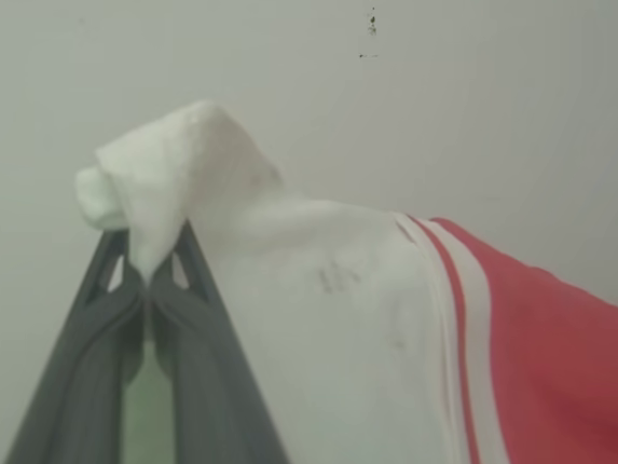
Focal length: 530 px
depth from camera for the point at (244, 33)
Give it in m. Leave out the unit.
0.370

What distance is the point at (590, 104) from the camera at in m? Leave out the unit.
0.462

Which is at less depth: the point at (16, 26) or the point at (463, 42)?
point at (16, 26)

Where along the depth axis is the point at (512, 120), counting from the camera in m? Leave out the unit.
0.451

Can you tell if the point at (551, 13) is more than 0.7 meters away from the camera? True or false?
false

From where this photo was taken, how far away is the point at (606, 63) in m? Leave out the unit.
0.455

